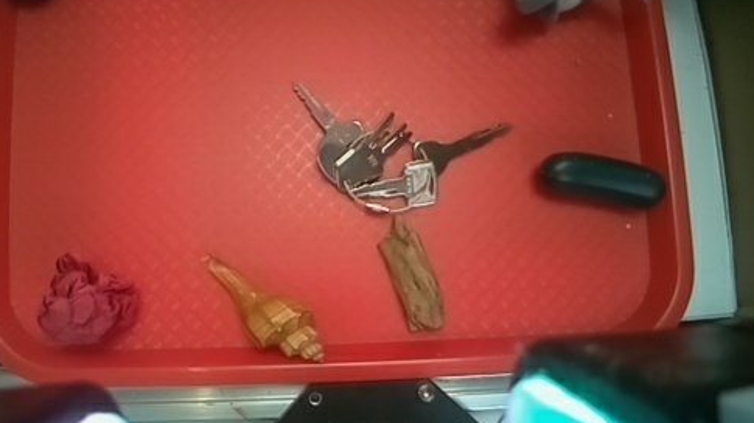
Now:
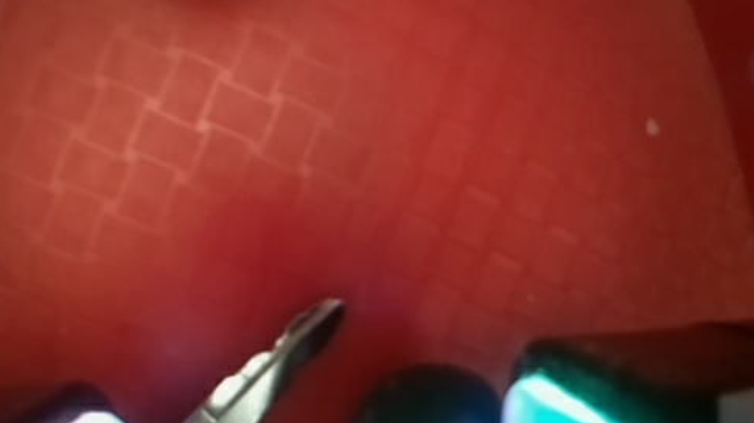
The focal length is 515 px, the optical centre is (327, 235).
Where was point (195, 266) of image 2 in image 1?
[479, 103]
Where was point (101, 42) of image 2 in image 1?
[475, 47]
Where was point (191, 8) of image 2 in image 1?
[497, 47]
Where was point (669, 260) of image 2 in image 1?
[607, 155]
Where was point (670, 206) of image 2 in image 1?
[611, 140]
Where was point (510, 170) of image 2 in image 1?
[565, 111]
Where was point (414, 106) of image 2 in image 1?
[543, 87]
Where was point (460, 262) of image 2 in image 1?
[544, 129]
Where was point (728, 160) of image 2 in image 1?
[635, 135]
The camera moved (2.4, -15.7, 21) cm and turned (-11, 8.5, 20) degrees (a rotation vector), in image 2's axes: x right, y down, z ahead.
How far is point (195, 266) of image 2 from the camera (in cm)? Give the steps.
In image 1: (479, 103)
Lens distortion: small
Without the rotation = (479, 103) rotated by (11, -8.5, -20) degrees = (335, -37)
Shift in y = -37 − 266 = -303 px
Pixels from centre = -37 − 235 = -272 px
Depth = (focal length × move down − pixels from centre × move ahead) / shift = (515 × (-15.7) − (-272) × 21) / (-303) = (-8085.5 − (-5712)) / (-303) = -2373.5 / (-303) = 7.8 cm
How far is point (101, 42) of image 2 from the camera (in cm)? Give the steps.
In image 1: (475, 47)
Lens distortion: small
Without the rotation = (475, 47) rotated by (11, -8.5, -20) degrees = (311, -98)
Shift in x = 311 − 101 = 210 px
Pixels from centre = 311 − 327 = -16 px
Depth = (focal length × move right − pixels from centre × move ahead) / shift = (515 × 2.4 − (-16) × 21) / 210 = (1236 − (-336)) / 210 = 1572 / 210 = 7.5 cm
